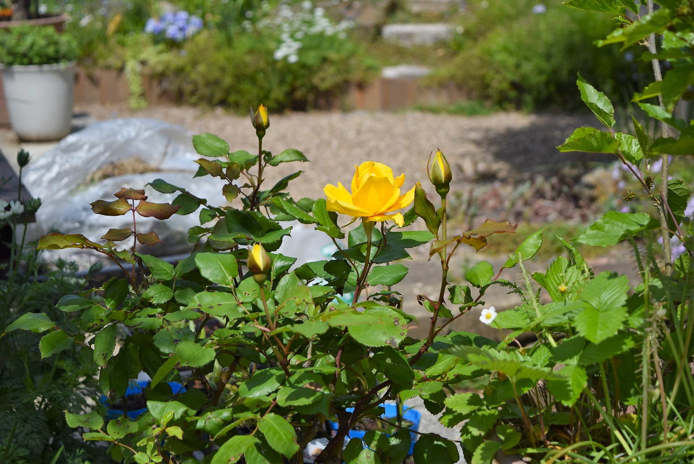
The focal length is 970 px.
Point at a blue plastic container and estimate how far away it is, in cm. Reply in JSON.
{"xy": [390, 413], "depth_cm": 131.3}
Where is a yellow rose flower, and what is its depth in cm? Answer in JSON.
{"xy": [371, 194], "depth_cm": 98.7}
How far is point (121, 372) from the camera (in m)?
1.047
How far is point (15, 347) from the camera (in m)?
1.230
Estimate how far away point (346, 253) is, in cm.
104.2
